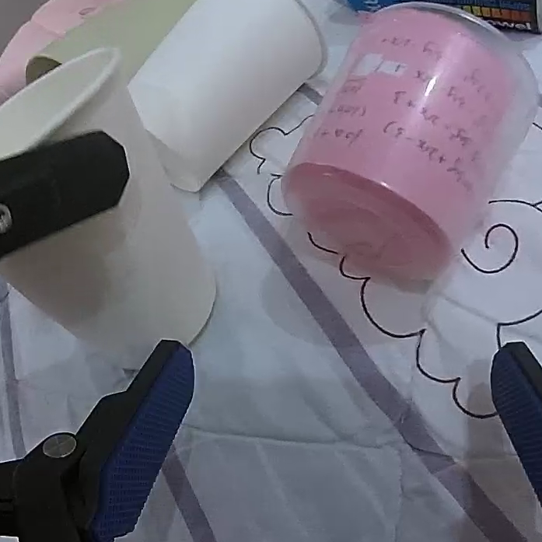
1. Moving the white cup near <246, 44> horizontally to reach the pink cup near <397, 164>: right or left?
Right.
2. In camera depth, does carrying the pink cup near <397, 164> to the white cup near <246, 44> take it farther from the lens or closer to the lens?
Farther.
3. can you tell me if the white cup near <246, 44> is down or up from the pink cup near <397, 164> in the picture?
Up.
4. For grasp planning: is the width of the pink cup near <397, 164> less than 3 centimetres? True or false?
False.
